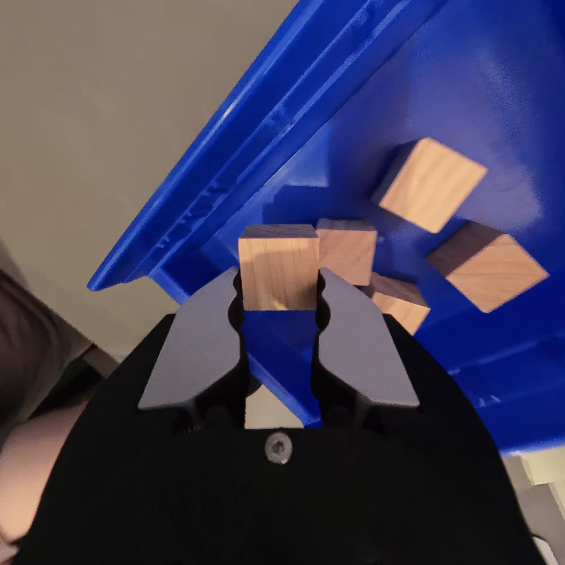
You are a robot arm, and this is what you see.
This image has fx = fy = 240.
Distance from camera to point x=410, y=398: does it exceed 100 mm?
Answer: no
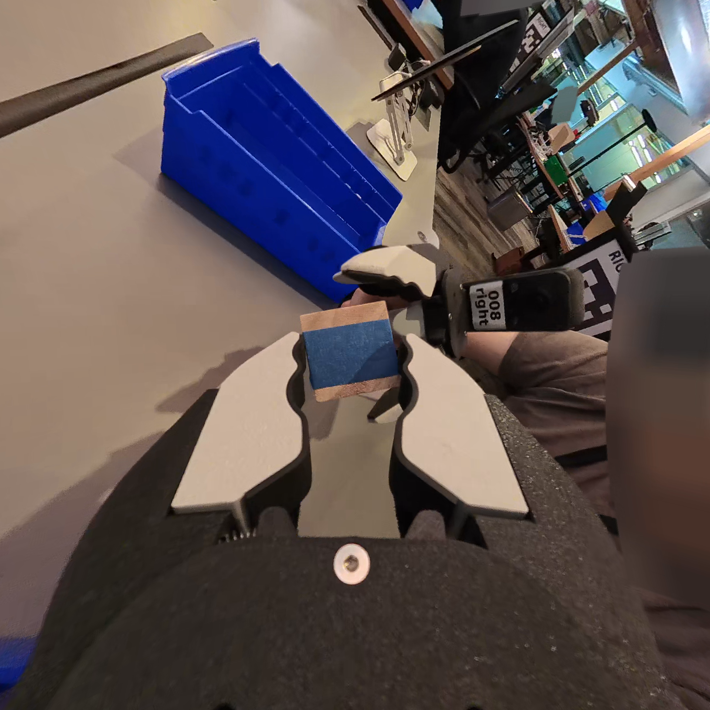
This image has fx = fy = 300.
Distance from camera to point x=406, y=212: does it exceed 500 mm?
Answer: yes
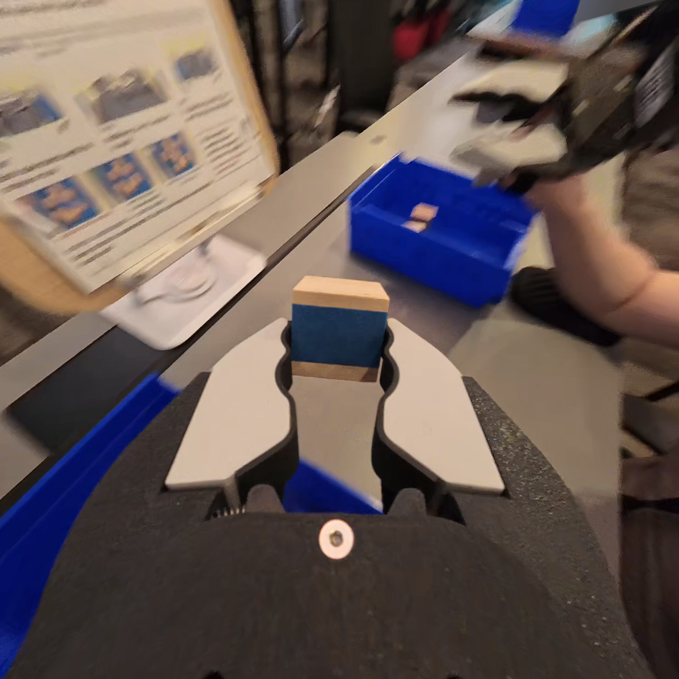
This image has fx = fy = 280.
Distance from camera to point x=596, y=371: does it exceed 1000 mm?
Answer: no
